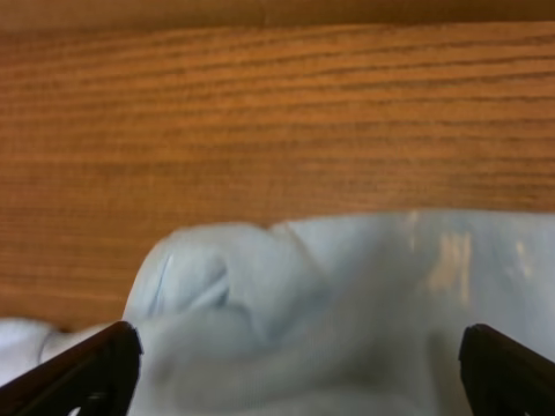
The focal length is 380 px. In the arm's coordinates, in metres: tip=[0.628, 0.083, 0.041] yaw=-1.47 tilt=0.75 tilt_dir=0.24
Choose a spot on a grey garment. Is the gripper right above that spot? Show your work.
Grey garment: pixel (301, 317)
Where the gripper would land: (311, 339)
Error right in the image ≈ -0.004 m
Error up in the image ≈ 0.007 m
Image right, in the arm's axes = (cos(yaw), sin(yaw)) = (cos(-1.47), sin(-1.47)) = (0.101, -0.995)
Image up, in the arm's axes = (-sin(yaw), cos(yaw)) = (0.995, 0.101)
Move = error right × image right + error up × image up = -0.004 × (0.101, -0.995) + 0.007 × (0.995, 0.101) = (0.007, 0.005) m
Goal = tip + move = (0.628, 0.083) + (0.007, 0.005) = (0.635, 0.088) m
Distance to move = √(0.007² + 0.005²) = 0.009 m
Lined up (within 0.02 m)? 0.009 < 0.02, so yes
